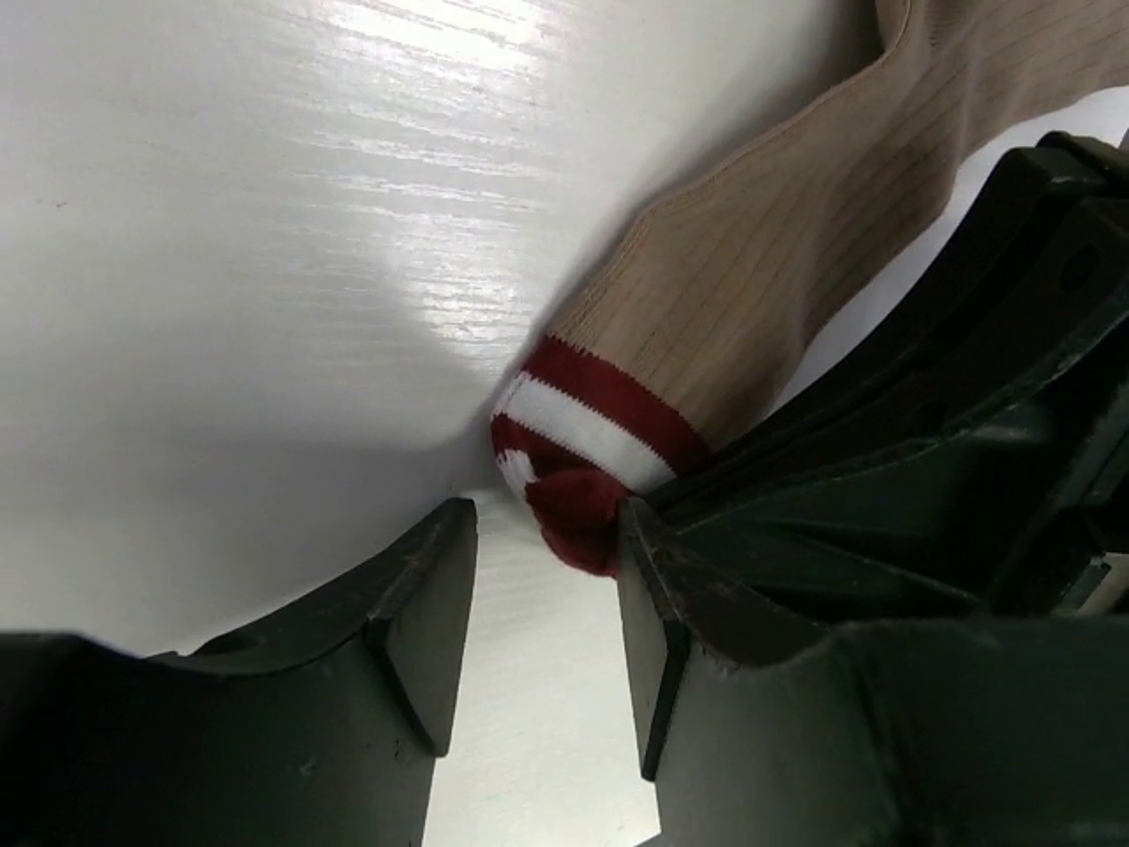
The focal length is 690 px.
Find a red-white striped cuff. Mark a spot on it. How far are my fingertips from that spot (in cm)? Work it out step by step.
Where the fingertips would meet: at (542, 508), depth ≈ 14.9 cm
Red-white striped cuff: at (586, 440), depth ≈ 15.4 cm
Forward = object depth − fingertip depth = 15.4 − 14.9 = 0.5 cm
Right of the fingertips ≈ 1.0 cm
Down from the fingertips ≈ -1.5 cm
Straight-line distance = √(forward² + right² + down²) = √(0.5² + 1.0² + (-1.5)²) = 1.9 cm
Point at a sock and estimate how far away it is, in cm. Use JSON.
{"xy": [676, 344], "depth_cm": 15.7}
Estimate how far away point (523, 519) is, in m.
0.163
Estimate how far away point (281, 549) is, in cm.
13.2
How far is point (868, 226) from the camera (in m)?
0.172
